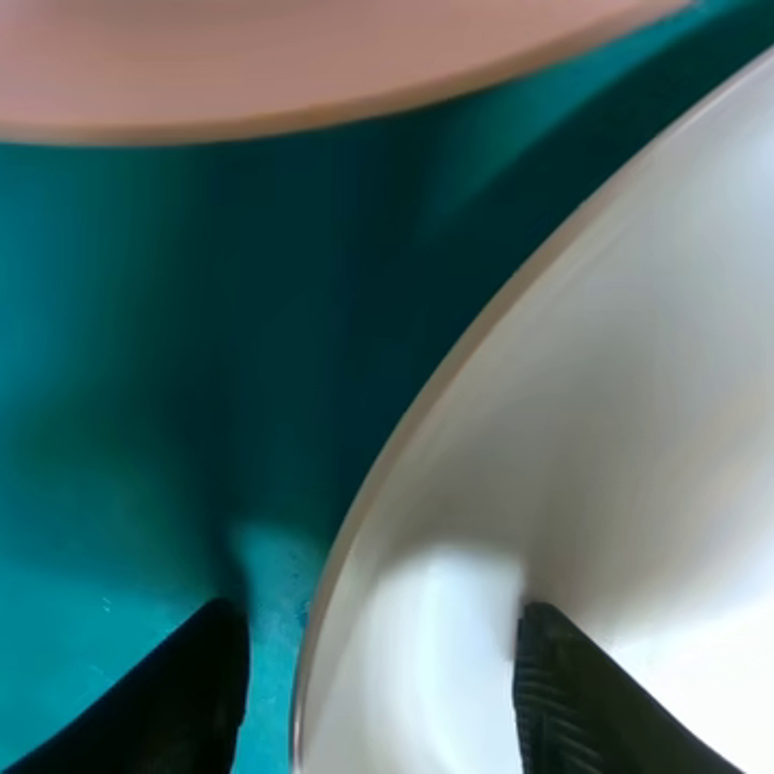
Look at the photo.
how far till the fingertips are even with the white plate at (725, 450)
=> 0.9 cm
wrist camera: gripper needs up or down to point at the white plate at (725, 450)?
1: down
2: up
=> 2: up
Is the white plate at (725, 450) left or right of the robot hand?
1: left
2: right
=> 2: right
